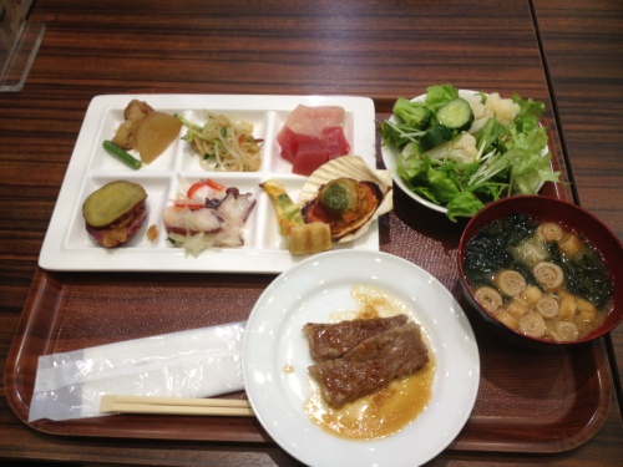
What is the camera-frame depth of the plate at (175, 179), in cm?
58.4
